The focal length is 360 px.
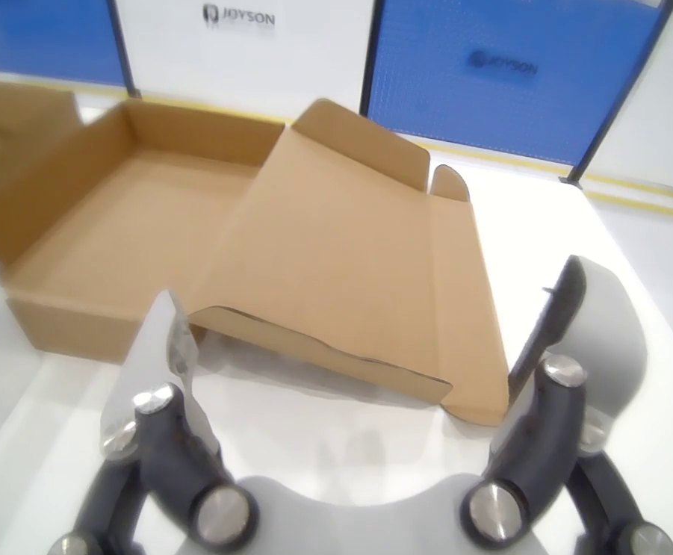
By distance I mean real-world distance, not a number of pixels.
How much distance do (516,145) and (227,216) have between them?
95.35 inches

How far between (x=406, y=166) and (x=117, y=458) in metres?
0.45

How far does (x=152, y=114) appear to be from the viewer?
0.48 m

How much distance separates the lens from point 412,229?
0.41 meters

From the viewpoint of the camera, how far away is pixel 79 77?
241.1 centimetres

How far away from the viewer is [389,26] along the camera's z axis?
1910mm

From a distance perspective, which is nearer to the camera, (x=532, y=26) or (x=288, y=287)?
(x=288, y=287)

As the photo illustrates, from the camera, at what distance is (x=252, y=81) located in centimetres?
226.9

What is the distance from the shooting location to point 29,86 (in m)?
0.46

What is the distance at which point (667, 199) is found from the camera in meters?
2.36

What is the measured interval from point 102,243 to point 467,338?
374mm

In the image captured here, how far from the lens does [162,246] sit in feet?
1.26

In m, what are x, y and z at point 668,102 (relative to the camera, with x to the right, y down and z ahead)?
(2.032, -1.078, 1.938)

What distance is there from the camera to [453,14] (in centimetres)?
181.7

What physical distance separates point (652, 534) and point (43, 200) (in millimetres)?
495

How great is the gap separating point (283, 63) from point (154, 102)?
1.99 meters

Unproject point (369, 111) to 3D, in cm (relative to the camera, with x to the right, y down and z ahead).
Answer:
(19.7, -105.1, 227.3)

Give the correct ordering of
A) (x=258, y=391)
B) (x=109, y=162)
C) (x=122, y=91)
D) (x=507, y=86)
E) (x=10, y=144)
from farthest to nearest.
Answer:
(x=122, y=91)
(x=507, y=86)
(x=109, y=162)
(x=10, y=144)
(x=258, y=391)

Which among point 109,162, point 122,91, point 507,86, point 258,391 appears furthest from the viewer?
point 122,91

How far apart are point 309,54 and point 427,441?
232.8cm

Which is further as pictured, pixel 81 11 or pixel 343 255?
pixel 81 11

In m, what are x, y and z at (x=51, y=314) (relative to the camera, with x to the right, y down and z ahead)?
(-0.198, 0.026, 0.259)
